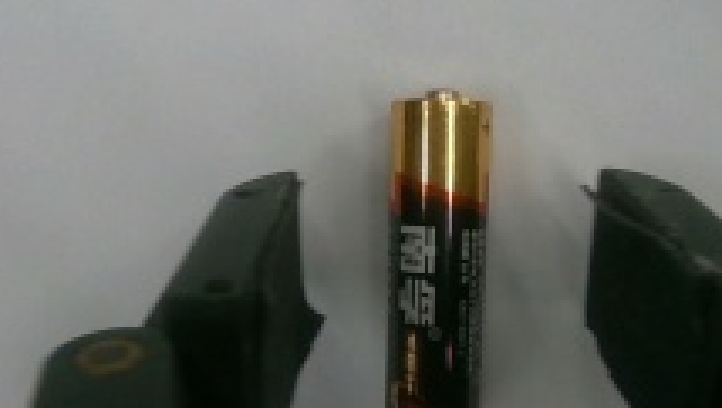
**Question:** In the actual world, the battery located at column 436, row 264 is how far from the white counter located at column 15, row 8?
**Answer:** Around 3.0 in

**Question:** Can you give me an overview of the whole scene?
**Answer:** Two dark gripper jaws come in from the left and right over a plain, pale surface. Between them is a cylindrical battery with a gold top end and a black body printed with silvery characters. Nothing else is lying on the surface.

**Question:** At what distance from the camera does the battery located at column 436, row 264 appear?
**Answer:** Around 4.0 in

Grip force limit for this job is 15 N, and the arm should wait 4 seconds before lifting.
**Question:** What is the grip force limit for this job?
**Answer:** 15 N

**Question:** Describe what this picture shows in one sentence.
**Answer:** A black and gold battery lies on a pale surface between the two dark jaws of an open gripper.

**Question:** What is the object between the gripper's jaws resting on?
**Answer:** A plain, pale grey-white surface

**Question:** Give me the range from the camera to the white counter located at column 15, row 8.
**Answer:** Around 4.6 in

